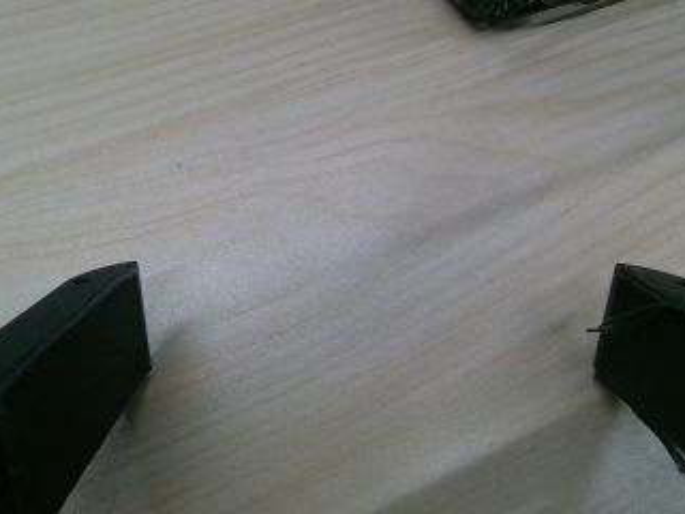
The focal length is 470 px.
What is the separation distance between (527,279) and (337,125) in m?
0.063

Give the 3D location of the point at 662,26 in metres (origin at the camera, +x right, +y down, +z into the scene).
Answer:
(0.099, -0.071, 0.146)

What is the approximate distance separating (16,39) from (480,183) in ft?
0.480

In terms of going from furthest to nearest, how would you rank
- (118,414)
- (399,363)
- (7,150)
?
(7,150), (399,363), (118,414)

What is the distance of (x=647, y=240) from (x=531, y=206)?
1.09 inches

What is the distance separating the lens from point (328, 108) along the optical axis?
5.10 inches

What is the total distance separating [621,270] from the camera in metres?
0.079

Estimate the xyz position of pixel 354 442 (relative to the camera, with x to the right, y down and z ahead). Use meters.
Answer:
(0.002, 0.037, 0.092)

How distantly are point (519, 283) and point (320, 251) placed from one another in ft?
0.152

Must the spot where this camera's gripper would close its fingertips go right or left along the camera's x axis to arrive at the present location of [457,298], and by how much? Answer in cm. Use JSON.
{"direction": "right", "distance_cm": 1.9}

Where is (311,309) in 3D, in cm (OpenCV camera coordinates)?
(-0.7, 1.2, 10.4)

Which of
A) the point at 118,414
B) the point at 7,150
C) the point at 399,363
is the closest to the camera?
the point at 118,414

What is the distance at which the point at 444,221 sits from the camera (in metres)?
0.114

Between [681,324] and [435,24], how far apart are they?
0.113m

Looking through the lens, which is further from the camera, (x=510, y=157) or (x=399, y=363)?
(x=510, y=157)

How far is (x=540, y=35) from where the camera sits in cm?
14.3

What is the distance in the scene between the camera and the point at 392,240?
0.112 m

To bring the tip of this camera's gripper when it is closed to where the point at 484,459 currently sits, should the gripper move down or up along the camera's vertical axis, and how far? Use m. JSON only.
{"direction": "down", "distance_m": 0.032}

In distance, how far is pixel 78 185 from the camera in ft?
0.385

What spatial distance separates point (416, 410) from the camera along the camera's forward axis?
0.312 feet

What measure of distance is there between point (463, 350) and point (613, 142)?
7.3cm

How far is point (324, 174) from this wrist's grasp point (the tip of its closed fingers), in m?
0.031

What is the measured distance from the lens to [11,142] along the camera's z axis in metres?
0.123

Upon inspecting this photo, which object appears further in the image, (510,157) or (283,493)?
(510,157)

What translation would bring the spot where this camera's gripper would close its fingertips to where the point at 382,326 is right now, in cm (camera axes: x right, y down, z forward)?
(0.2, 0.8, -1.1)

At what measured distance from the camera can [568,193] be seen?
118 millimetres

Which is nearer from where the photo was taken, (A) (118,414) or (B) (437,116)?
(A) (118,414)
